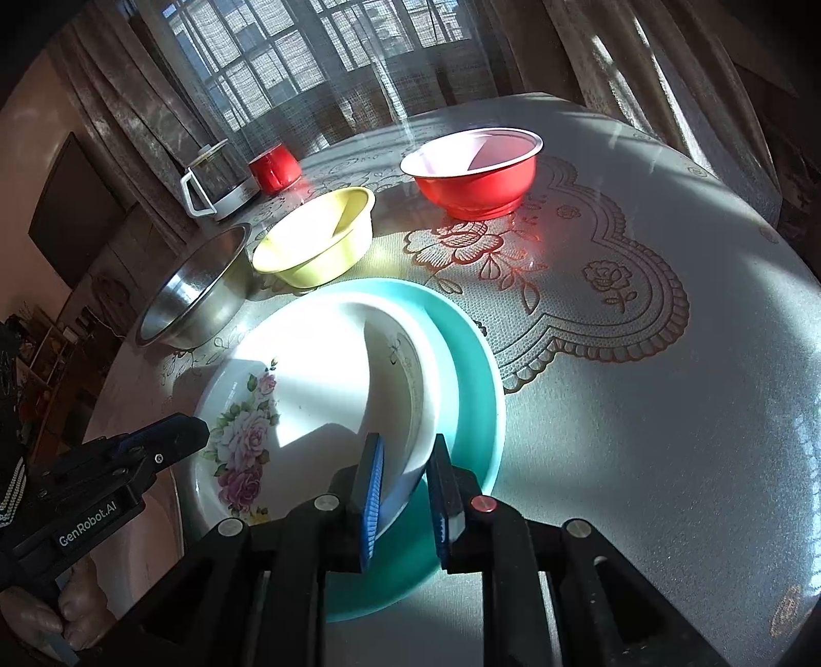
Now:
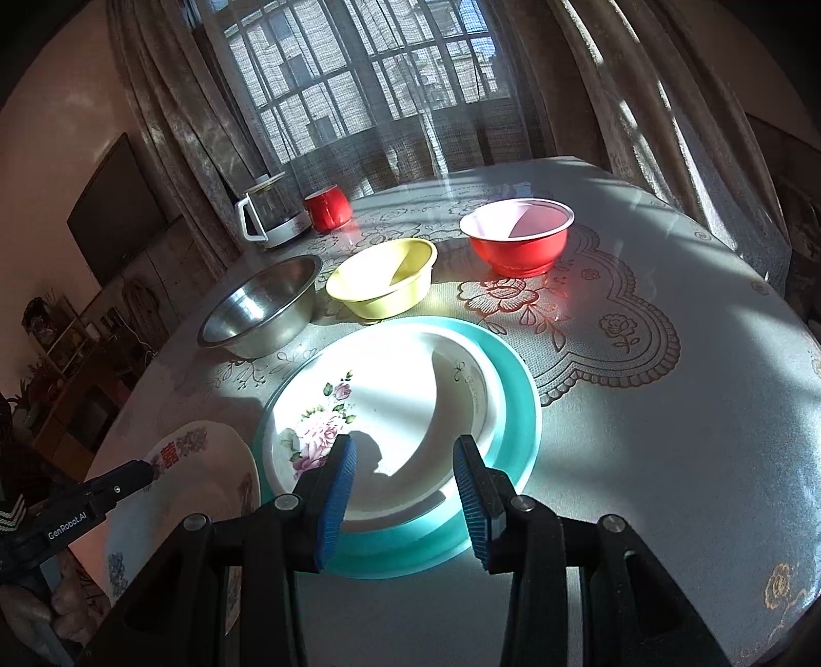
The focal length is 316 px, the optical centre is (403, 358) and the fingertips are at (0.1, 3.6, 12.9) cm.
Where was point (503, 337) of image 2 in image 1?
[456, 298]
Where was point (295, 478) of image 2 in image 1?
[221, 497]
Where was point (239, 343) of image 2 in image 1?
[175, 334]
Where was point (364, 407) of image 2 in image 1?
[288, 403]
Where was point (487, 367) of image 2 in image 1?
[425, 348]
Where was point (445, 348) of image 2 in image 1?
[378, 321]
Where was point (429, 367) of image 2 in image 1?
[361, 347]
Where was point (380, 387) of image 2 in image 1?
[306, 376]
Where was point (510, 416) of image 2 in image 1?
[463, 412]
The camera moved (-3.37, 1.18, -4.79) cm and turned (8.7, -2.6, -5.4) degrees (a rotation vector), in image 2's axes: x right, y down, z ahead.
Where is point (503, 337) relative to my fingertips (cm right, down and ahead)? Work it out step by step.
In image 1: (456, 298)
Lens distortion: small
Corrected for the turn = (456, 298) rotated by (-8.7, 2.6, 5.4) degrees = (473, 352)
Shift in x = 473 - 503 = -30 px
Pixels from centre = 473 - 403 = 70 px
Depth = (focal length * move right - pixels from centre * move ahead) / shift = (316 * (-3.37) - 70 * (-4.79)) / (-30) = (-1064.92 - (-335.3)) / (-30) = -729.62 / (-30) = 24.3 cm
Right of the camera ~ 7.9 cm
Down from the camera ~ -1.7 cm
From the fingertips = (right, down, depth) - fingertips = (7.9, -1.7, 24.3) - (0.1, 3.6, 12.9) = (7.8, -5.3, 11.4) cm
Between the fingers? no
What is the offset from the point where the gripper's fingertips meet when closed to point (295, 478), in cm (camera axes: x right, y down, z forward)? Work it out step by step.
In image 1: (221, 497)
Lens distortion: too large to triangulate
Depth ~ 18.0 cm
Right of the camera ~ -6.8 cm
Down from the camera ~ 7.5 cm
From the fingertips = (right, down, depth) - fingertips = (-6.8, 7.5, 18.0) - (0.1, 3.6, 12.9) = (-6.9, 3.9, 5.1) cm
Between the fingers? no
